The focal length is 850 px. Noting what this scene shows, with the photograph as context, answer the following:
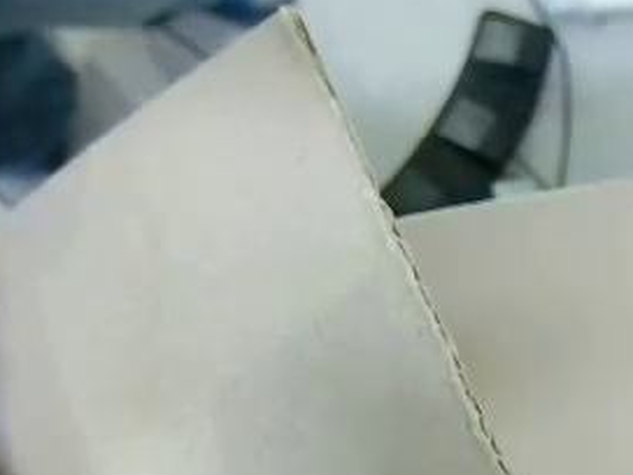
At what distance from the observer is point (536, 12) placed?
1.08 m

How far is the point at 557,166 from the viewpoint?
44.46 inches

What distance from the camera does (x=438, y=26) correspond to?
1.08 m

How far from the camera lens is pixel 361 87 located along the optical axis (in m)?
1.08

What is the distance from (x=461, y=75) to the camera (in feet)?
3.47

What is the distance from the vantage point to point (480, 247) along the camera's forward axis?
0.23 metres

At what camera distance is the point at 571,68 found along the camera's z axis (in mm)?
1134

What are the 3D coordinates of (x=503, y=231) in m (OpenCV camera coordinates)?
(0.052, -0.002, 0.232)

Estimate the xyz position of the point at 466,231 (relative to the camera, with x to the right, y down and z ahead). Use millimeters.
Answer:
(41, -2, 234)

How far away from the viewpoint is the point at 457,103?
103.3cm

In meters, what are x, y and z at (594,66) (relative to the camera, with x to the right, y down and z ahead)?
(0.378, -0.248, 1.130)

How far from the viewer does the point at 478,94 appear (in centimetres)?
103.0
